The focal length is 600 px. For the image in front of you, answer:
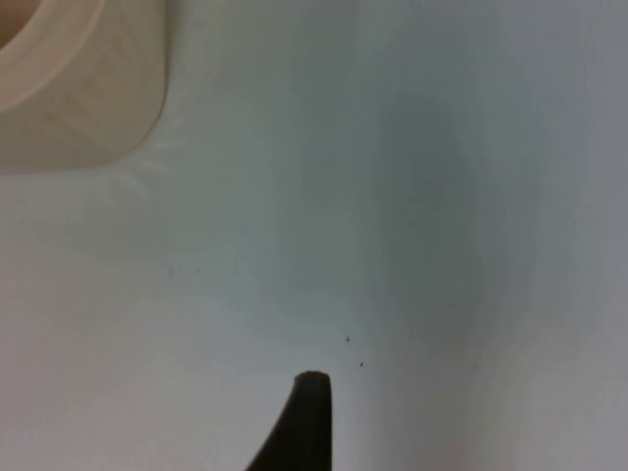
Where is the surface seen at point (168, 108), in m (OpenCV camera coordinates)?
(-0.091, -0.091, 0.379)

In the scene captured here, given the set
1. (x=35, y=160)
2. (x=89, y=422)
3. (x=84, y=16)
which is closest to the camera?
(x=84, y=16)

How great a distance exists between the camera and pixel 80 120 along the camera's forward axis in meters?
0.29

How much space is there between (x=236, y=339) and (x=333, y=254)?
7.7 cm

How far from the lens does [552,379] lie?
13.69 inches

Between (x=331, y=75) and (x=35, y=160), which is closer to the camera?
(x=35, y=160)

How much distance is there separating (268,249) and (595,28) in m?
0.24

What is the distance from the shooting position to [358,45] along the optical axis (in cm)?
37.9

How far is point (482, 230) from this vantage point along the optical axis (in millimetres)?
361

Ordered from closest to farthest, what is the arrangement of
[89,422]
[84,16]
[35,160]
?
[84,16] < [35,160] < [89,422]

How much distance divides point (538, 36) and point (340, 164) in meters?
0.15

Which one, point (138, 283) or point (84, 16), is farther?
point (138, 283)

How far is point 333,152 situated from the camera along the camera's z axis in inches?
14.60

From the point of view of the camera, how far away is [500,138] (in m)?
0.37

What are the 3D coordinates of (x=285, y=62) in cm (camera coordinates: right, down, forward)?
(-1.8, -12.1, 38.0)

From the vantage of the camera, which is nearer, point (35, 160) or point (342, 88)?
point (35, 160)

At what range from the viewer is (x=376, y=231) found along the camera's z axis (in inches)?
14.30

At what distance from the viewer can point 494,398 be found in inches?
13.68

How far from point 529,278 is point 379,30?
0.588ft

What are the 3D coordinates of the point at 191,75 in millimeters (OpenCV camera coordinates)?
(-77, -113, 381)

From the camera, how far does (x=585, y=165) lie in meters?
0.36

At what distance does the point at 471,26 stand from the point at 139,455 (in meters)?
0.33

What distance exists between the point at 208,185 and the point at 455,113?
15.9 centimetres
